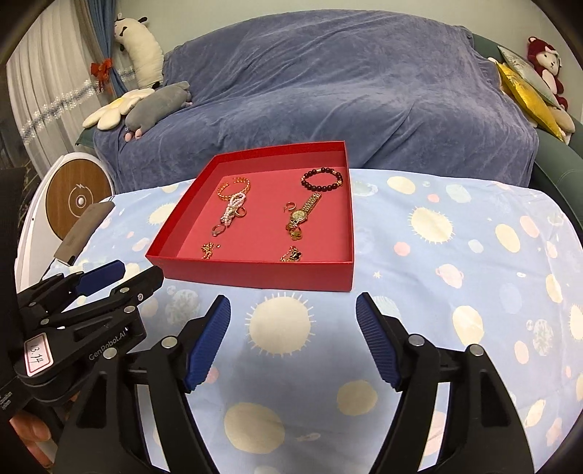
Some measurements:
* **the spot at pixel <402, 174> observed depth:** 13.3 in
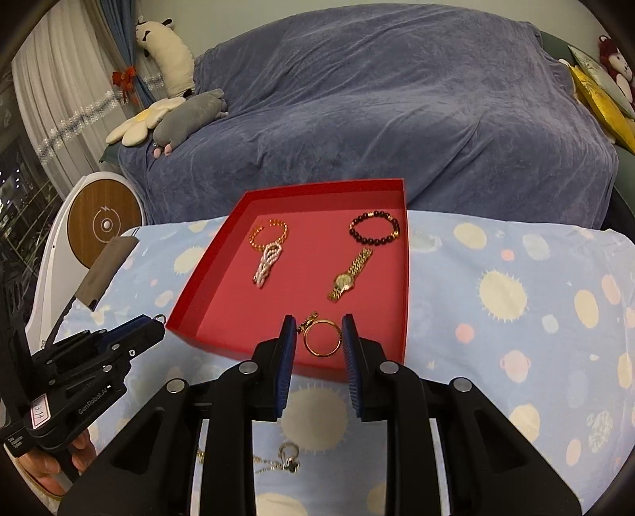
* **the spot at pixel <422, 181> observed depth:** 25.3 in
